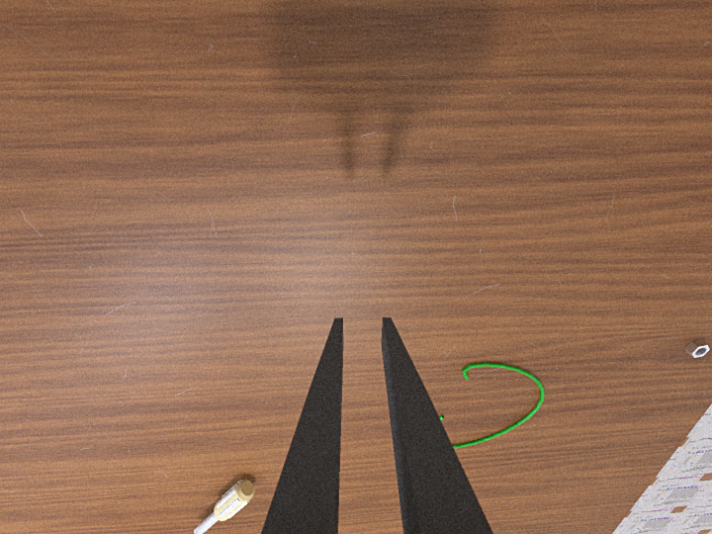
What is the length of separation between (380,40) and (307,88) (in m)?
0.043

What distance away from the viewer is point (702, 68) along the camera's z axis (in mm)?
169

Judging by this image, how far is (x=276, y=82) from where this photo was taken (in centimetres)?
15.9

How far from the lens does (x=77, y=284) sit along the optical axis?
0.204 meters

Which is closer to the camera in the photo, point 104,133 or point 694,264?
point 104,133

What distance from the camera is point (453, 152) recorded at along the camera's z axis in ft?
0.594

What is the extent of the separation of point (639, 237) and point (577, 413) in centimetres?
18.7

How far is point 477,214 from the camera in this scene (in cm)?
20.0

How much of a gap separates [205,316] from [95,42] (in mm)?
162

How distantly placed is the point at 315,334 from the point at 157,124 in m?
0.164

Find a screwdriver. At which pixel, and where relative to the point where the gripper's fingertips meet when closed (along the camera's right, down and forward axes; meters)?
(228,504), offset (-0.127, 0.207, 0.178)

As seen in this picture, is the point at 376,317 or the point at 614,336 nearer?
the point at 376,317

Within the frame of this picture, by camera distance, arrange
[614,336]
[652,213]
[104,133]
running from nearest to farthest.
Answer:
[104,133]
[652,213]
[614,336]

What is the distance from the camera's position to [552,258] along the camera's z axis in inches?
8.63

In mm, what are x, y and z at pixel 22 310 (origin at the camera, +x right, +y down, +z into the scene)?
(-226, 29, 210)

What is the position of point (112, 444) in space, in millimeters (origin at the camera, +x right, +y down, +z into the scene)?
(-219, 160, 279)

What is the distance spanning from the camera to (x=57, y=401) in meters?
0.251

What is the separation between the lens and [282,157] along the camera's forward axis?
0.176m

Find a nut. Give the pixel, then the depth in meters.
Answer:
[696, 348], 0.262 meters
